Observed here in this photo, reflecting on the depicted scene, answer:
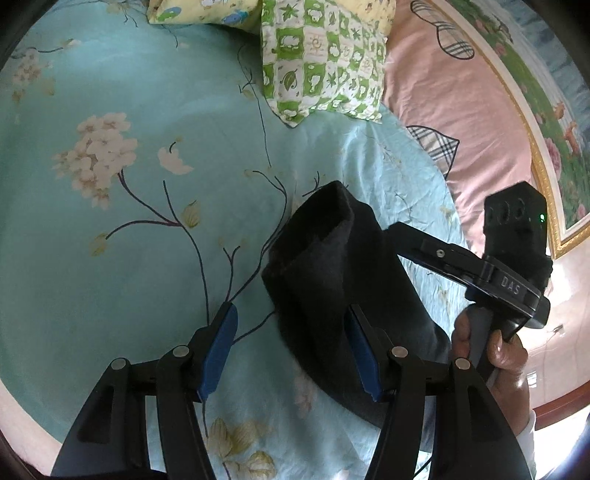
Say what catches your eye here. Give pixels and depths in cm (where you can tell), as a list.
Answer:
- green checked pillow (325, 58): 22.4 cm
- folded black pants (332, 288)
- teal flowered bed sheet (129, 239): 10.0 cm

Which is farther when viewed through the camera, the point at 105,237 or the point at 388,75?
the point at 388,75

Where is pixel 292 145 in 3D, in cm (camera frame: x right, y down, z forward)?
(0.3, -11.2, 23.3)

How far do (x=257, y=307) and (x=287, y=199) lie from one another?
9.8 centimetres

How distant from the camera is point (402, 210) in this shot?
35.6cm

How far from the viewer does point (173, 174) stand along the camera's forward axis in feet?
0.429

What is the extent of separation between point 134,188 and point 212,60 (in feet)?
0.713

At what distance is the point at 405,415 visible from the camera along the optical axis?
0.149 ft

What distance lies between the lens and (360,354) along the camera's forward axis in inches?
3.52

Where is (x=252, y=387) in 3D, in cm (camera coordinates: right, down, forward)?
(-2.3, 8.5, 11.7)

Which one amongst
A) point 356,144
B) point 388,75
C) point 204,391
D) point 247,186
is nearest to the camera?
point 204,391

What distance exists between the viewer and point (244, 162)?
17.7 centimetres

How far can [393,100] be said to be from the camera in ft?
1.538

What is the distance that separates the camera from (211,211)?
0.143 m

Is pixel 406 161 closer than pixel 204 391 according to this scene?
No

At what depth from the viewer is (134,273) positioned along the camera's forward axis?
9.8cm

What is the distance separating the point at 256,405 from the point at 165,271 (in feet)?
0.313

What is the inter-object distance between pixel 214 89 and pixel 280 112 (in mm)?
92
